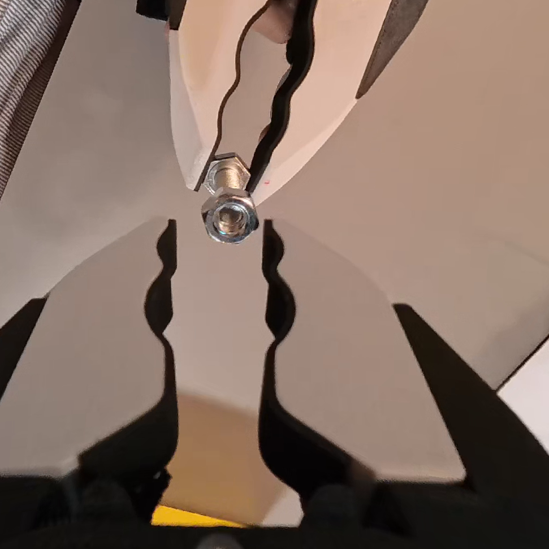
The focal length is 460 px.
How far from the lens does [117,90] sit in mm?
271

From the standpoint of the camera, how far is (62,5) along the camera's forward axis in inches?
12.50

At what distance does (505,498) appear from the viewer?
0.067 meters

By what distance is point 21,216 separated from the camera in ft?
0.964

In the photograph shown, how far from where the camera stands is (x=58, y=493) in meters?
0.062

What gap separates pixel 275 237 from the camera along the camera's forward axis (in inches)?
4.79

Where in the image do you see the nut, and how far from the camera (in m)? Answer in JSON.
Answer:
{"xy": [225, 173], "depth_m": 0.165}

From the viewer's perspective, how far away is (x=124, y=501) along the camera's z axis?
0.059 m

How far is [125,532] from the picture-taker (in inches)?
2.09
